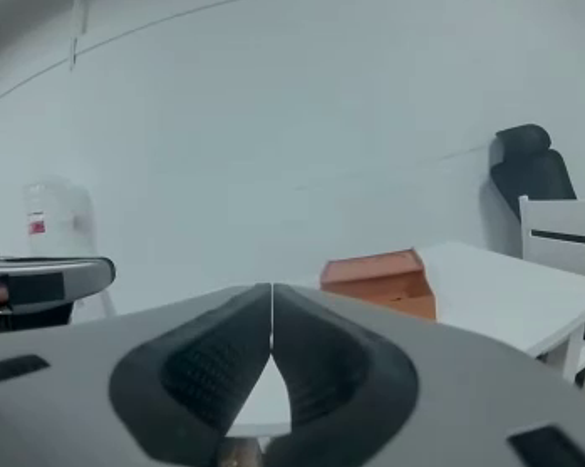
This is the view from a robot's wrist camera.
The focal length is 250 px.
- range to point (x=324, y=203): 1127 millimeters.
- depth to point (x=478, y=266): 614 millimeters.
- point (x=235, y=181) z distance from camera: 1114 millimeters.
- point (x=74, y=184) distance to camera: 1109 millimeters.
